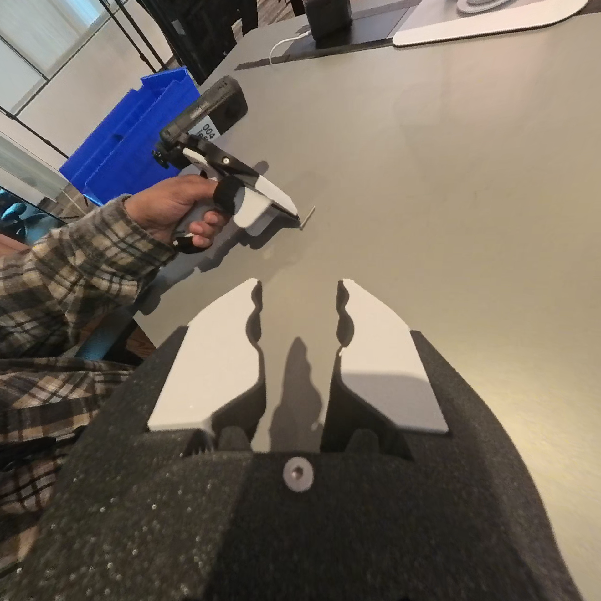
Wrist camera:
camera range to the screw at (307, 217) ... 13 in
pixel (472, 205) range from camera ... 9 in
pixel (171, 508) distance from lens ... 2 in
